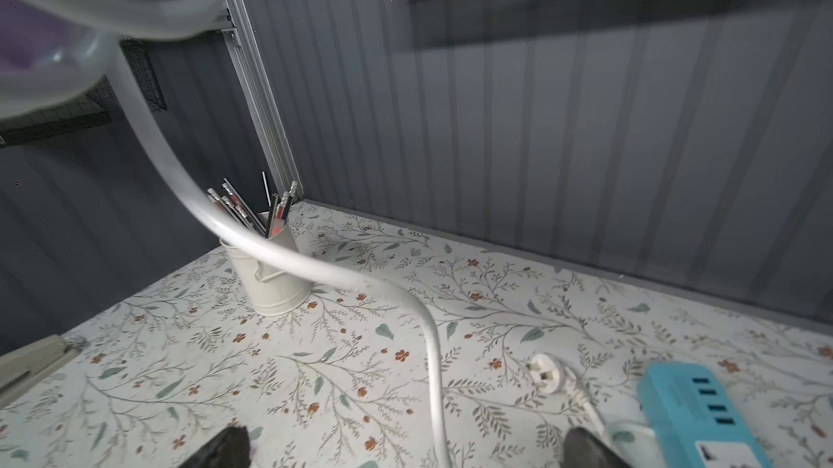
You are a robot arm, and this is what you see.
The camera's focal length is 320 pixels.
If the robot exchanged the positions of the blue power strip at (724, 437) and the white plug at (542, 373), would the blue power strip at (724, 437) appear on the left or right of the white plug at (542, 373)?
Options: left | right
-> left
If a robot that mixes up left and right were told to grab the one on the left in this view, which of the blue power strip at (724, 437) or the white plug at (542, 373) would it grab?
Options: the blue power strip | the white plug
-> the blue power strip
